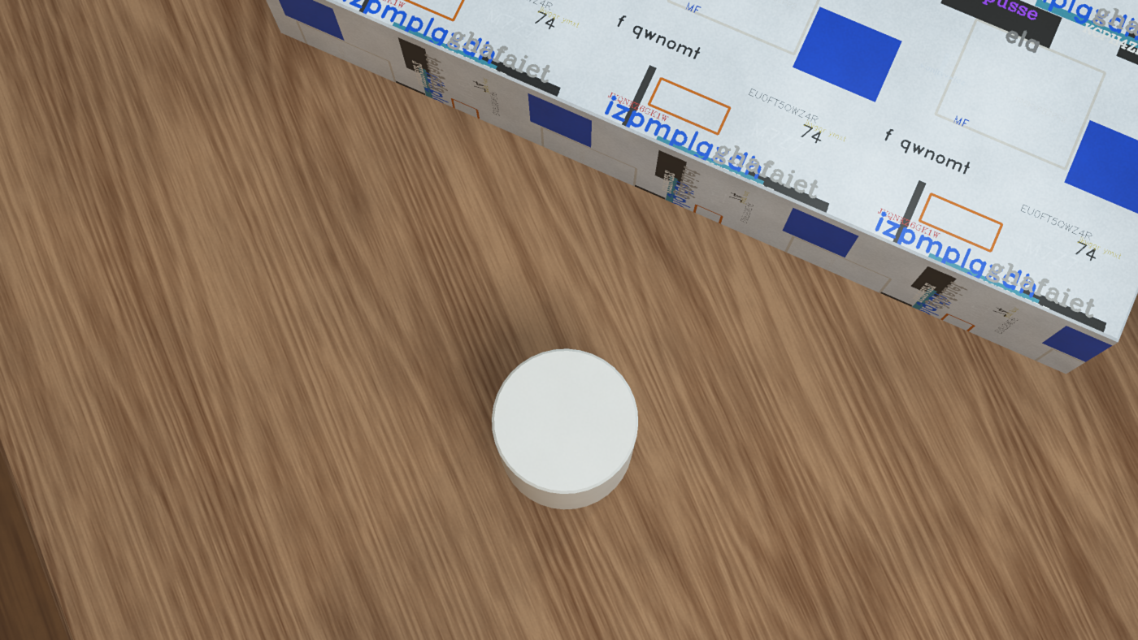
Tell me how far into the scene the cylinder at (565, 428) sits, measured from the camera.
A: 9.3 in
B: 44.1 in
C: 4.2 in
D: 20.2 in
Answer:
D
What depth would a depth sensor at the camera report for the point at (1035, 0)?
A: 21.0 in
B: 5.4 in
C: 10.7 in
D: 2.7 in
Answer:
A
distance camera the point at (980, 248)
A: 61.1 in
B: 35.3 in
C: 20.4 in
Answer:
C
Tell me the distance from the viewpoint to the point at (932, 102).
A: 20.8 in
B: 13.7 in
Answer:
A
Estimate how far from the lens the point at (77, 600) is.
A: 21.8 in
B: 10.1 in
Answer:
A
